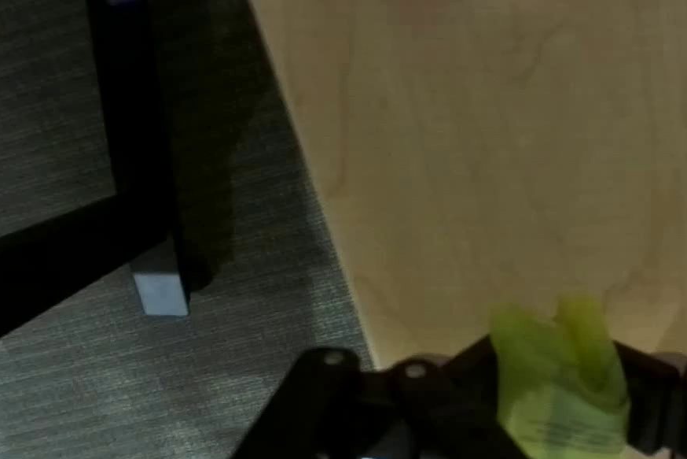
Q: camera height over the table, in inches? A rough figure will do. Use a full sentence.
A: The camera is 8 inches above the table.
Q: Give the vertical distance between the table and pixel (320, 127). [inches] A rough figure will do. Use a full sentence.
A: Relative to the table, the height of pixel (320, 127) is 0 inches.
